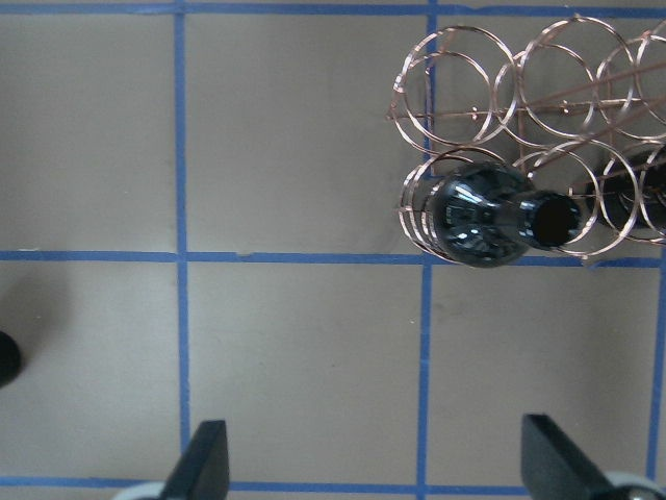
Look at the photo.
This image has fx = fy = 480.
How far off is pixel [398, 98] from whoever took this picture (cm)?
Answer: Approx. 46.4cm
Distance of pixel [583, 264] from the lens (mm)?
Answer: Approx. 477mm
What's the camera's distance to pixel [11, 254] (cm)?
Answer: Approx. 48.1cm
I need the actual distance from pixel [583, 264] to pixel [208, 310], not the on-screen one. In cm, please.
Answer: Approx. 37.7cm
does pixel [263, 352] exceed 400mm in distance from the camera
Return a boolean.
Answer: True
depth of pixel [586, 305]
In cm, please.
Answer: Approx. 48.1cm
